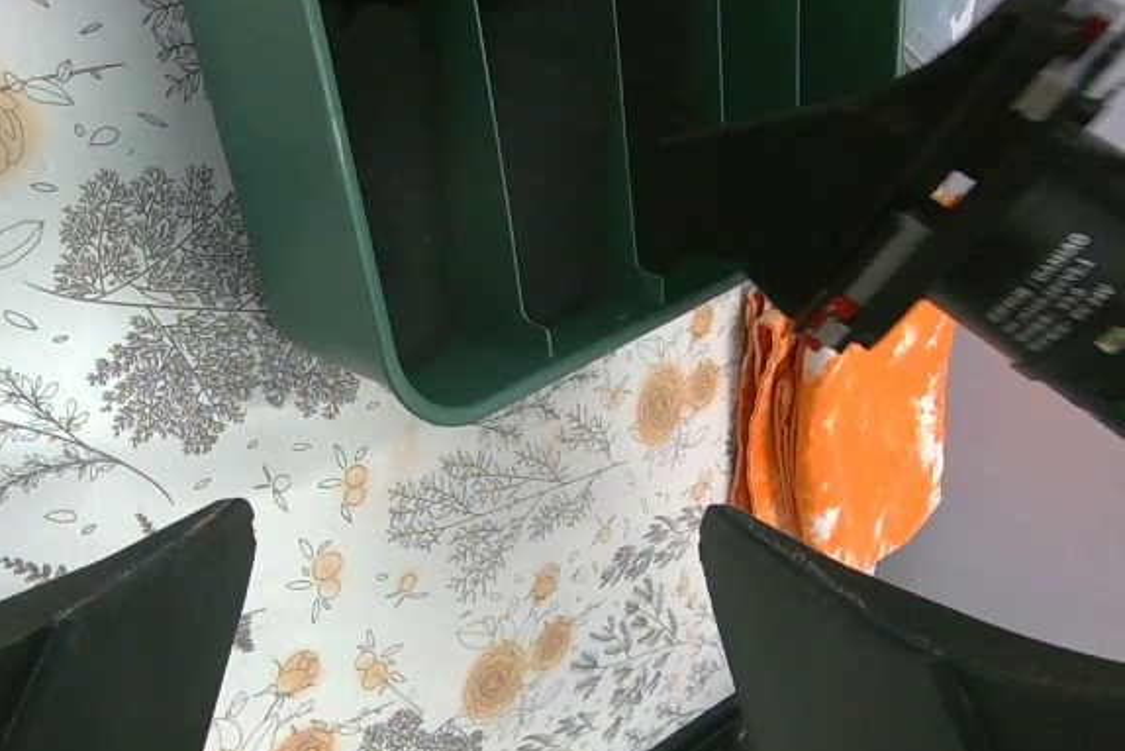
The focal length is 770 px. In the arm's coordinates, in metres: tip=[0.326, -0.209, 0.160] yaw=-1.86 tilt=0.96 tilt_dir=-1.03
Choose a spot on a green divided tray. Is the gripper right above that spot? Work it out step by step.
Green divided tray: at (792, 28)
Going straight down, the gripper lands at: (180, 410)
Error right in the image ~ 0.235 m
Error up in the image ~ 0.142 m
Image right, in the arm's axes = (cos(yaw), sin(yaw)) = (cos(-1.86), sin(-1.86)) = (-0.285, -0.958)
Image up, in the arm's axes = (-sin(yaw), cos(yaw)) = (0.958, -0.285)
Move = error right * image right + error up * image up = 0.235 * (-0.285, -0.958) + 0.142 * (0.958, -0.285) = (0.069, -0.266) m
New position = tip + move = (0.326, -0.209) + (0.069, -0.266) = (0.395, -0.475) m
Length of the move = sqrt(0.069**2 + (-0.266)**2) = 0.275 m
Lined up (within 0.02 m)? 0.275 >= 0.02, so no
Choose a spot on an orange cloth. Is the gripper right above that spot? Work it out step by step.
Orange cloth: at (839, 430)
Going straight down, the gripper lands at: (180, 410)
Error right in the image ~ 0.389 m
Error up in the image ~ -0.059 m
Image right, in the arm's axes = (cos(yaw), sin(yaw)) = (cos(-1.86), sin(-1.86)) = (-0.285, -0.958)
Image up, in the arm's axes = (-sin(yaw), cos(yaw)) = (0.958, -0.285)
Move = error right * image right + error up * image up = 0.389 * (-0.285, -0.958) + (-0.059) * (0.958, -0.285) = (-0.167, -0.356) m
New position = tip + move = (0.326, -0.209) + (-0.167, -0.356) = (0.159, -0.565) m
Length of the move = sqrt((-0.167)**2 + (-0.356)**2) = 0.393 m
Lined up (within 0.02 m)? 0.393 >= 0.02, so no
